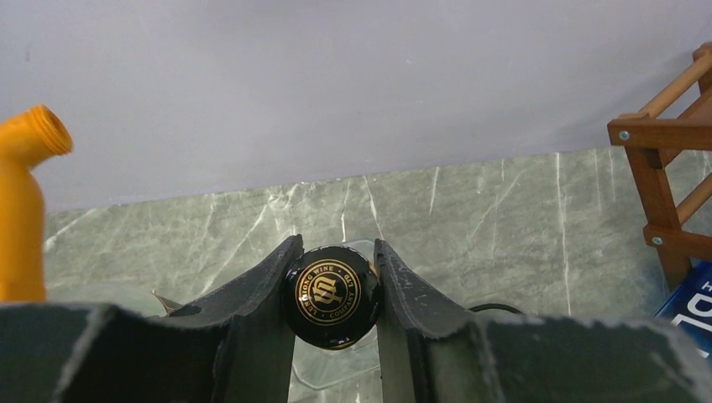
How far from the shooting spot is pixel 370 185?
1.471 feet

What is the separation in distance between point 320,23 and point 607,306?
384mm

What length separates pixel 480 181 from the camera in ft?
1.441

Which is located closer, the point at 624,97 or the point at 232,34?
the point at 232,34

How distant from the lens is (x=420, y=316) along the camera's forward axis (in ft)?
0.237

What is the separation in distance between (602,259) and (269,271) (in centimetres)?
40.8

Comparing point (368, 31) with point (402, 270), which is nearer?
point (402, 270)

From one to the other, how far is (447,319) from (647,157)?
0.967 ft

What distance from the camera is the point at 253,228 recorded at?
43.6cm

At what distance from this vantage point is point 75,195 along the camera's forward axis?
453 millimetres

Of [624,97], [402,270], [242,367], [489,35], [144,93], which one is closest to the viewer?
[242,367]

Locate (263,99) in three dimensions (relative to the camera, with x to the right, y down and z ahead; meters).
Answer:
(-0.088, -0.099, 0.344)

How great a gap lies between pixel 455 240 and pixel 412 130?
0.132 metres

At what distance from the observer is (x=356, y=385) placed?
352 mm

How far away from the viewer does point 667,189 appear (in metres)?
0.285

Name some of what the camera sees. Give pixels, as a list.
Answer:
- clear bottle (327, 368)

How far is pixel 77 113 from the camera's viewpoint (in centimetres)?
34.1

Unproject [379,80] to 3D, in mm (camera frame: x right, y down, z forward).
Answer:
(23, -114, 335)
